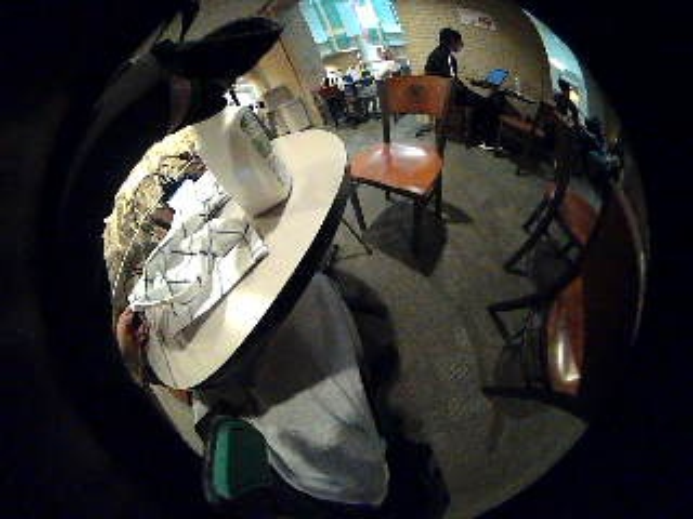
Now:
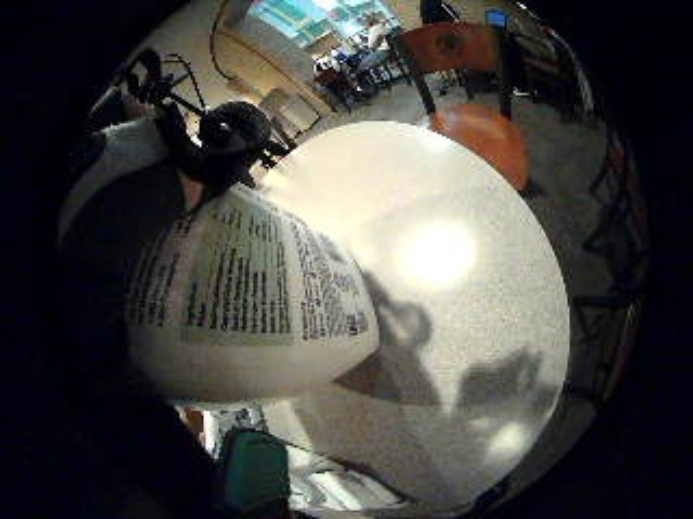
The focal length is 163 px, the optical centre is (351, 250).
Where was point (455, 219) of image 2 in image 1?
[317, 154]
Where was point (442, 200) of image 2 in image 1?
[317, 151]
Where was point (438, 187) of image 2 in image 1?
[319, 148]
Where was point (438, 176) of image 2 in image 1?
[321, 146]
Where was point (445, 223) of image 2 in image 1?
[313, 155]
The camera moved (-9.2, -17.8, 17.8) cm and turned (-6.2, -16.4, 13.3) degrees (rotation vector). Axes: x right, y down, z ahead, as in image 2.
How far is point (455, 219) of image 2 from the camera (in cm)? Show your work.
Match in image 1: (317, 154)
Lens distortion: too large to triangulate
Estimated depth ~ 8.7 cm
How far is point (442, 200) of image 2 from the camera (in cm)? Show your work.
Match in image 1: (317, 151)
Lens distortion: too large to triangulate
Estimated depth ~ 9.6 cm
